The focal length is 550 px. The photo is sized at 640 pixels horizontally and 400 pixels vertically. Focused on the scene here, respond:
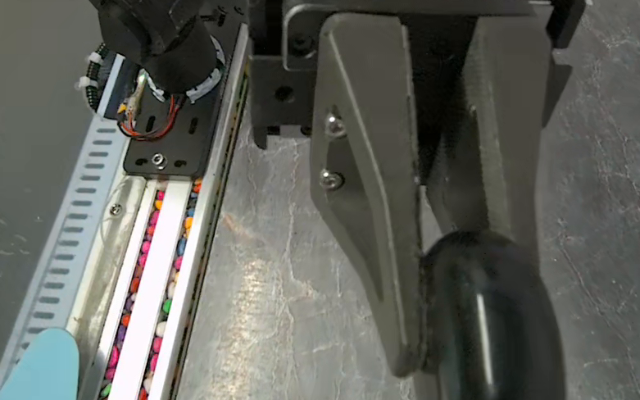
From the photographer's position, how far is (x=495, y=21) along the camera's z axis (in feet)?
0.470

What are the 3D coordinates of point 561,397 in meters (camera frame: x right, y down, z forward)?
(0.048, 0.036, 0.108)

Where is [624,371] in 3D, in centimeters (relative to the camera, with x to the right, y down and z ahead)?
(19.6, 10.2, 35.0)

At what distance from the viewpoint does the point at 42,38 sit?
22.11 inches

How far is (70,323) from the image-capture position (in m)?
0.436

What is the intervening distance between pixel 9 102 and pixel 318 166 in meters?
0.472

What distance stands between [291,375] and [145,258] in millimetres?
149

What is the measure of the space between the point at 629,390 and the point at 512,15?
29.2 cm

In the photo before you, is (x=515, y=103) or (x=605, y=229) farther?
(x=605, y=229)

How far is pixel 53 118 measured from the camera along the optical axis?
0.518m

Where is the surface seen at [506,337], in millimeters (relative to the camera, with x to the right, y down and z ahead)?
(36, 24, 106)

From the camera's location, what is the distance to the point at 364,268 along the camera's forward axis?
0.488ft

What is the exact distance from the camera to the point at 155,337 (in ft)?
1.392

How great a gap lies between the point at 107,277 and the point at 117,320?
3.3 cm

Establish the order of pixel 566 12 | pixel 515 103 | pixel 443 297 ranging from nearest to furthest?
pixel 443 297, pixel 515 103, pixel 566 12

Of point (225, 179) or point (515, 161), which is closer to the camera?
point (515, 161)

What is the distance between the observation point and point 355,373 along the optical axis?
381 millimetres

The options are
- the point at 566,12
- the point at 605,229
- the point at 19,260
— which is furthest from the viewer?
the point at 19,260

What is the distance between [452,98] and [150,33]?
0.287 meters

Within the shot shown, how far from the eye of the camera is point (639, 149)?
1.326 ft

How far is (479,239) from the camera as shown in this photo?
0.120 meters

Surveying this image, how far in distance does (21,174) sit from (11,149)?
0.029 meters

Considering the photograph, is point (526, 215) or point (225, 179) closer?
point (526, 215)
